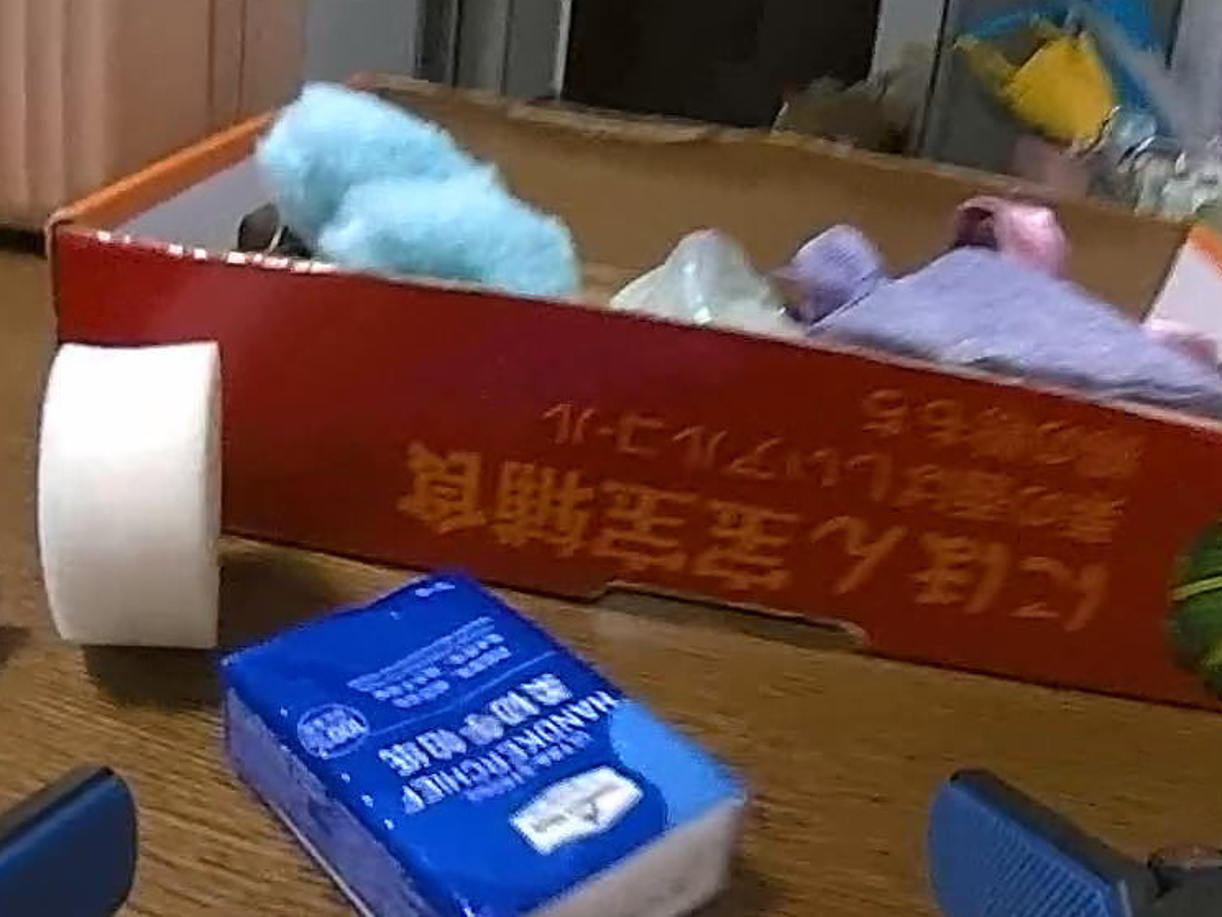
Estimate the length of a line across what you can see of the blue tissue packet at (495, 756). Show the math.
True size ≈ 5.5 cm
Edges: (340, 891), (596, 669)
Size in pixels = √((596 − 340)² + (891 − 669)²) = 339 px
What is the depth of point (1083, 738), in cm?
23.9
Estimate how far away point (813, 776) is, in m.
0.22
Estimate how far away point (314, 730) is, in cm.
18.5
